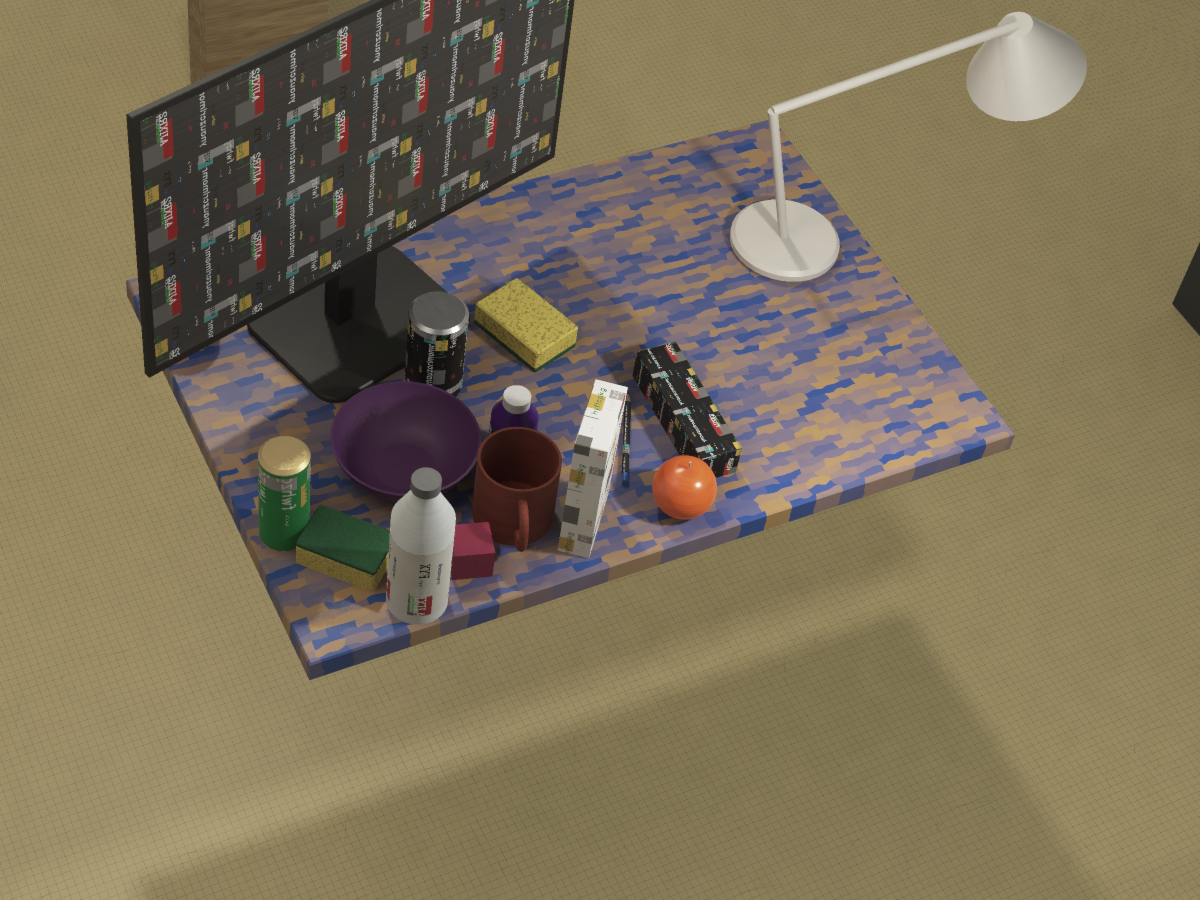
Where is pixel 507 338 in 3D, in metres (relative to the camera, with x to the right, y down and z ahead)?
(-0.107, -0.129, 2.483)

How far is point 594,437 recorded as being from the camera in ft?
7.182

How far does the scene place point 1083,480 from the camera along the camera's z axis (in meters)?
3.527

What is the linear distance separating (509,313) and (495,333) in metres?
0.029

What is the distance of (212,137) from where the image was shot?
82.51 inches

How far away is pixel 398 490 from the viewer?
92.10 inches

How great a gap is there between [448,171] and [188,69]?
1.665 meters

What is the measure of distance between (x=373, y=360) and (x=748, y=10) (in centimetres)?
201.5

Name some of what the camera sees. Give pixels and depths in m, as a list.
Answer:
- mug [516, 470]: 2.352 m
- pen [626, 440]: 2.418 m

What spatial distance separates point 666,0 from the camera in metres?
4.225

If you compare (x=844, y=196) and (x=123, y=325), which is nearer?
(x=123, y=325)

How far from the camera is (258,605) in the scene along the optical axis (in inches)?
125.28

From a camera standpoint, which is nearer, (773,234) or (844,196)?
(773,234)

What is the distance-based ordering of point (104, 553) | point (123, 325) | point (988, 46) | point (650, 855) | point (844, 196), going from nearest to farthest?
point (988, 46), point (650, 855), point (104, 553), point (123, 325), point (844, 196)

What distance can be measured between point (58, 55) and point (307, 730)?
1.525m

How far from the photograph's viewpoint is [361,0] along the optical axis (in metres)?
4.119

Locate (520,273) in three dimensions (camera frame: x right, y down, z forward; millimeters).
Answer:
(-95, -212, 2582)

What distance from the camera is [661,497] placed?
2.330 metres
